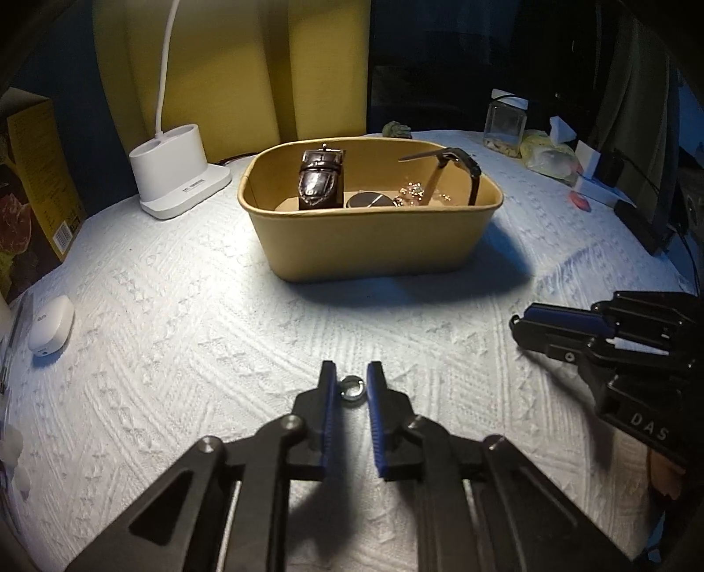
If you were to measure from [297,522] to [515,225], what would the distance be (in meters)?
0.279

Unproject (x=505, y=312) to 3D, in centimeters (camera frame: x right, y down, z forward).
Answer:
(10.2, 0.8, 15.3)

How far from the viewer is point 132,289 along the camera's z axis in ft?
0.530

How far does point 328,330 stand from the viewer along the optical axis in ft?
0.479

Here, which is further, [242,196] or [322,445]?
[242,196]

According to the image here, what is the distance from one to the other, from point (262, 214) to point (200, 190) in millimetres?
176

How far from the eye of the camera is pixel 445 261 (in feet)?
0.540

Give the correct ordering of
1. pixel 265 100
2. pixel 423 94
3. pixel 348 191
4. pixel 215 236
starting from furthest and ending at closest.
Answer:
pixel 423 94 → pixel 265 100 → pixel 348 191 → pixel 215 236

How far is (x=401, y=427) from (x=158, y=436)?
0.393 ft

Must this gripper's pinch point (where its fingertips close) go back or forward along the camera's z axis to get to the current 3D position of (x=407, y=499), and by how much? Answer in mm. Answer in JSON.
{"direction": "back", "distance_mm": 40}

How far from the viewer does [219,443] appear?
66mm

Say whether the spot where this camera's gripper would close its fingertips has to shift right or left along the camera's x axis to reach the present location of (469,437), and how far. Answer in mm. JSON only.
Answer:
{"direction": "right", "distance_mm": 58}

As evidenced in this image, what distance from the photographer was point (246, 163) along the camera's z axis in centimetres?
30.2

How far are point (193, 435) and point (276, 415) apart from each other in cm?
4.5

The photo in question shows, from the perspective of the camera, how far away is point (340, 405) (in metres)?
0.119

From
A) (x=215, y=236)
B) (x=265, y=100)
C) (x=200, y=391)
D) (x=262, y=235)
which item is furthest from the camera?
(x=265, y=100)

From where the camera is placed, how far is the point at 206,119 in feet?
0.834

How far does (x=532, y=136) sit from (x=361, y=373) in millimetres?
481

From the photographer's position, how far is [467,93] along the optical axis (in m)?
0.438

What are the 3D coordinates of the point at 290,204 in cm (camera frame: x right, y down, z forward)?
(-4.9, -8.1, 21.5)

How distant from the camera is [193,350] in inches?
5.28

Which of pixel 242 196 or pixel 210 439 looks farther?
pixel 242 196

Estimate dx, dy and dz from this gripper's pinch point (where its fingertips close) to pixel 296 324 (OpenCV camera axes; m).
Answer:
(-0.028, -0.021, 0.017)

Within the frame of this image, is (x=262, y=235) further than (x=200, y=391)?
Yes

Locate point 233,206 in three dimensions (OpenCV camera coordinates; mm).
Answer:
(-109, -90, 230)

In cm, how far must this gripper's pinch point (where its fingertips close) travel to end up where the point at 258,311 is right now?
6.3

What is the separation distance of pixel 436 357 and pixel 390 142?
0.176 meters
